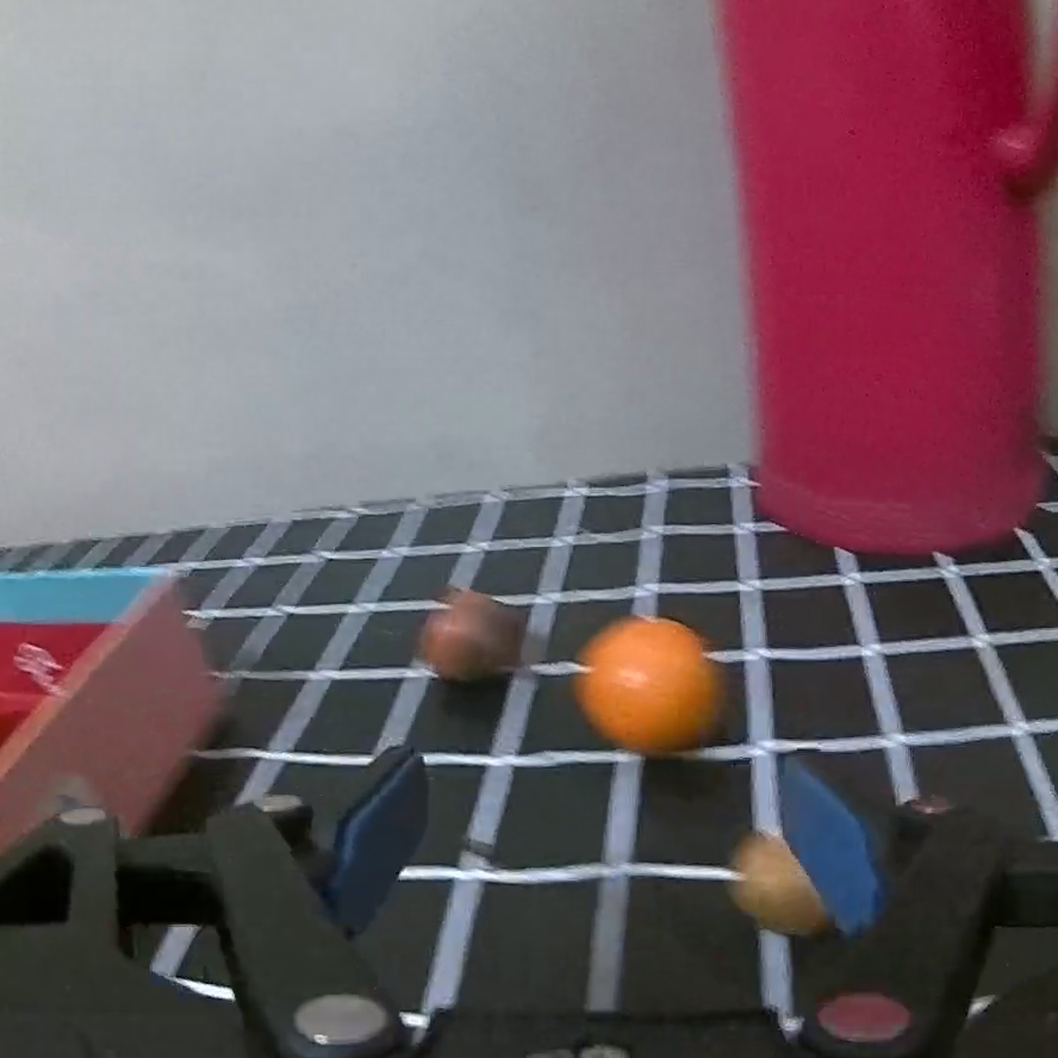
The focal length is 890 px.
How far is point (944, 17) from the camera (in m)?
0.242
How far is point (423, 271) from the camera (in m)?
0.425
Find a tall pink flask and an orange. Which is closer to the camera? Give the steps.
Tall pink flask: at (900, 151), depth ≈ 26.7 cm
Orange: at (648, 684), depth ≈ 23.4 cm
Comparison: 23.4 < 26.7
Answer: orange
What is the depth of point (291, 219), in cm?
41.7
